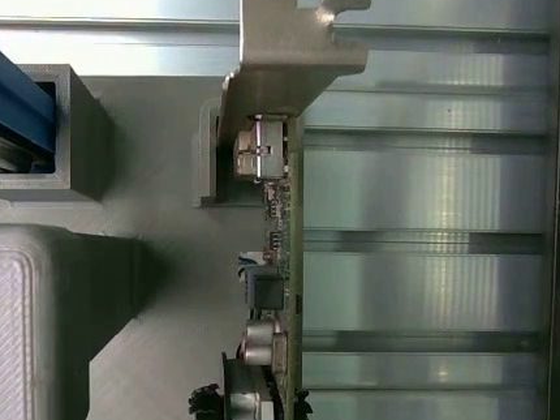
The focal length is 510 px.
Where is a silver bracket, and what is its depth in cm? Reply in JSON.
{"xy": [292, 56], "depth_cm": 7.6}
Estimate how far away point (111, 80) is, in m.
0.20
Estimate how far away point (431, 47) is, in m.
0.20
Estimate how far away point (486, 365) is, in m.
0.20
